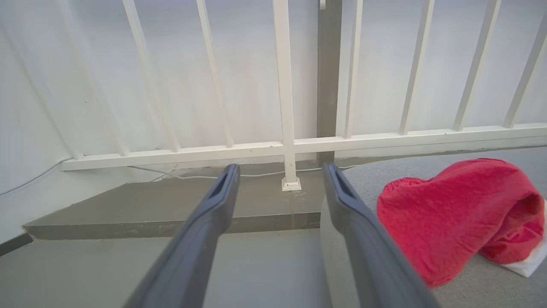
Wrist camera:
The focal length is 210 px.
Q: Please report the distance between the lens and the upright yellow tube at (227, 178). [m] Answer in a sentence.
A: No upright yellow tube in view, so I can't say.
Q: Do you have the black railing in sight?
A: No
Q: Hey, which is nearer the camera, point (449, 217) or point (222, 273)? Answer in a sentence.
A: In the comparison between point (449, 217) and point (222, 273), the closer to the camera is point (449, 217).
Q: Tell me the distance from the camera to the white railing at (290, 148). [m] Answer in a sentence.
A: In camera coordinates, the white railing at (290, 148) has a depth of 0.724 m.
Q: Quick one: depth of point (97, 159), in m? Tell me briefly.
A: The camera sees point (97, 159) at a depth of 0.753 m.
